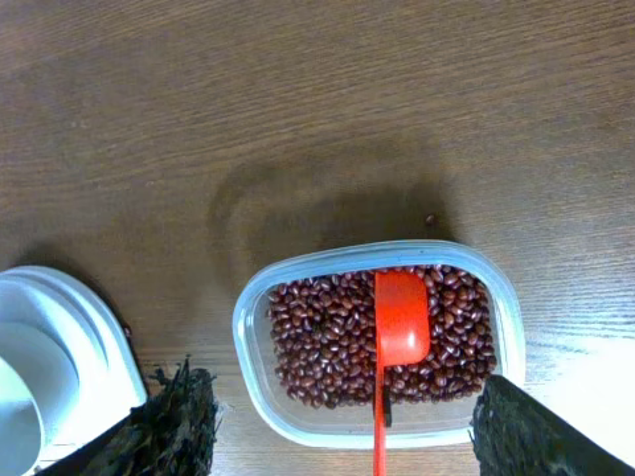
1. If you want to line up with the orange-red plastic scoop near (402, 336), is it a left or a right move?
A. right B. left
A. right
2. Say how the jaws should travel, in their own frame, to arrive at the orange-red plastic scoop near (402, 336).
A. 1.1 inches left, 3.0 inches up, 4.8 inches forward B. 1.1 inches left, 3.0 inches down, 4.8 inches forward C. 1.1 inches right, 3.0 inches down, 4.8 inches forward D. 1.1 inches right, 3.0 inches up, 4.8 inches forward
C. 1.1 inches right, 3.0 inches down, 4.8 inches forward
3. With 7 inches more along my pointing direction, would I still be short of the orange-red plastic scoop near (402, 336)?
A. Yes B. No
B. No
